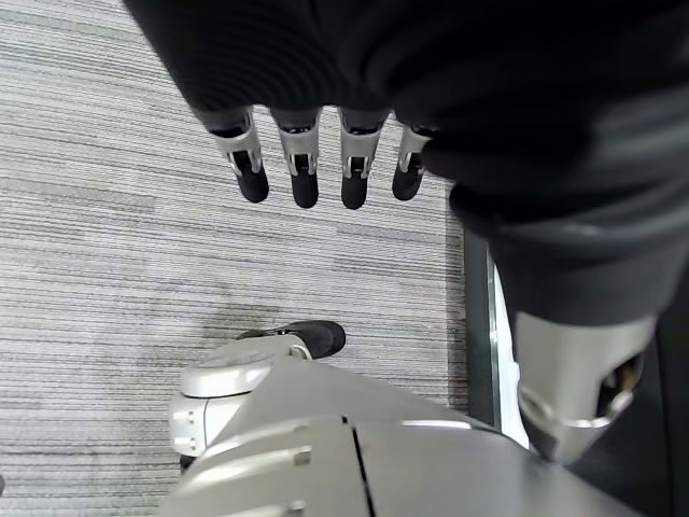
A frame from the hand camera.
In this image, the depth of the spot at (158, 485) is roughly fifty centimetres.
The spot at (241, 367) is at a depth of twenty-five centimetres.
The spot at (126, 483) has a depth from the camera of forty-nine centimetres.
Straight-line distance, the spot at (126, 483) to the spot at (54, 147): fifty-four centimetres.
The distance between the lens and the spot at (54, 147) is fifty-four centimetres.
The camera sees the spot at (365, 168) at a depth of seventeen centimetres.
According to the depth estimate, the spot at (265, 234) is sixty-one centimetres from the camera.
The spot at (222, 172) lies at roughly sixty centimetres from the camera.
